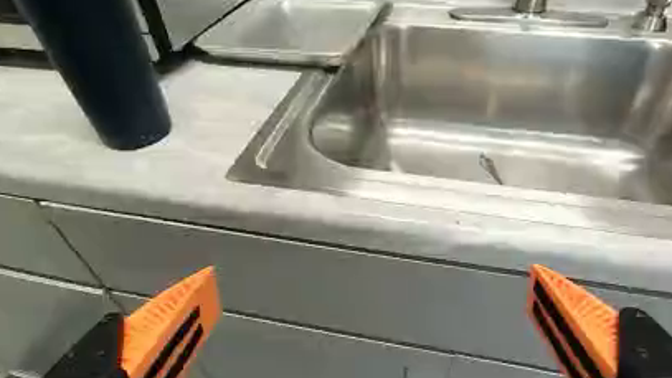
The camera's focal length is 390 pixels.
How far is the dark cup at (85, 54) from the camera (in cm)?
32.6
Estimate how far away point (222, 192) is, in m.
0.369
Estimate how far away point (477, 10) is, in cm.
69.8
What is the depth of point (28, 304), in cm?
59.6
